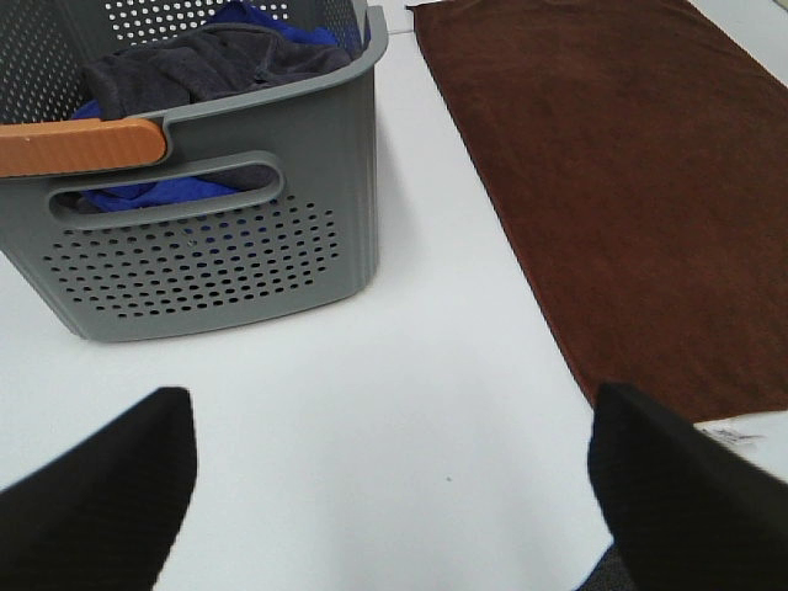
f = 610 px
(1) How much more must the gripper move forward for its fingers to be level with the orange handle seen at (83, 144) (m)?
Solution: Estimated 0.19 m.
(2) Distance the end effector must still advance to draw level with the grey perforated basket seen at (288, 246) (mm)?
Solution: That'd be 263 mm.
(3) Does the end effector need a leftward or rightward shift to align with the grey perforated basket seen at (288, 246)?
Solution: I'm going with left.
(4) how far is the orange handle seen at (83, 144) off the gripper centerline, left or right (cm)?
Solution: Estimate: 14 cm left.
